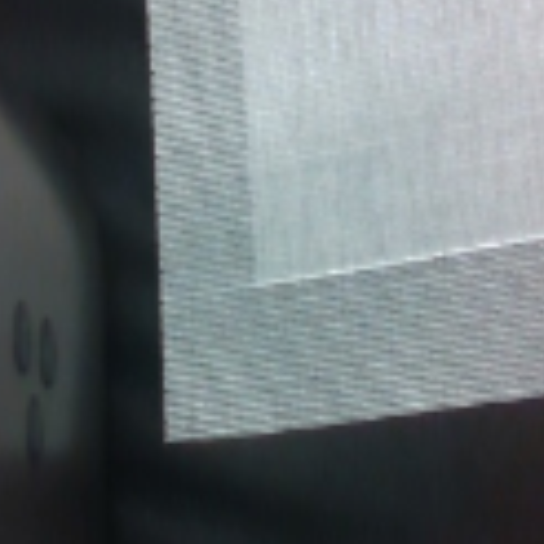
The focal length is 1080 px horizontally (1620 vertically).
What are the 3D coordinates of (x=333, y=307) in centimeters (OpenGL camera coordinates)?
(2.6, -1.0, -44.8)

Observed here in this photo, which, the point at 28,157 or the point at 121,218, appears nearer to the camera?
the point at 28,157

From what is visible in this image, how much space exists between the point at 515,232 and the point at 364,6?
9.0cm

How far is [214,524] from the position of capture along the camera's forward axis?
442 mm

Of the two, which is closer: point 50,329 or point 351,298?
point 50,329

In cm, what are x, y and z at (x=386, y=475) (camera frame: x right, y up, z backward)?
(4.6, -5.4, -43.3)

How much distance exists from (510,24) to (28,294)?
0.695 ft

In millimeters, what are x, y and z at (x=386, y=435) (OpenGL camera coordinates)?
(46, -44, -436)

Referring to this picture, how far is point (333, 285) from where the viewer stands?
0.450m

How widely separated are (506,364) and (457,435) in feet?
0.088

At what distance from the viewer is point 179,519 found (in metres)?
0.444

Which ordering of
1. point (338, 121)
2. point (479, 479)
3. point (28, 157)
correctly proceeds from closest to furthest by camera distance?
point (28, 157), point (479, 479), point (338, 121)

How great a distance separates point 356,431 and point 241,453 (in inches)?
1.88

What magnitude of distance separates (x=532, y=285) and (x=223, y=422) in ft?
0.426

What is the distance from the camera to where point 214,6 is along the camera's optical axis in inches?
18.76

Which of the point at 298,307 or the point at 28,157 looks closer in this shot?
the point at 28,157

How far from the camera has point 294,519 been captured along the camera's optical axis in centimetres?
43.7

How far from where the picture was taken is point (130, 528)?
0.444 m

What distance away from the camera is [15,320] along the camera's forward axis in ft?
1.169

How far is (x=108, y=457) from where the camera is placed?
45.0cm

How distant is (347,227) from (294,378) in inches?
1.86

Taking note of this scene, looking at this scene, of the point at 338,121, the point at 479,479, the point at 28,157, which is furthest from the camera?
the point at 338,121

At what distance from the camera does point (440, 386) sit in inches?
17.15
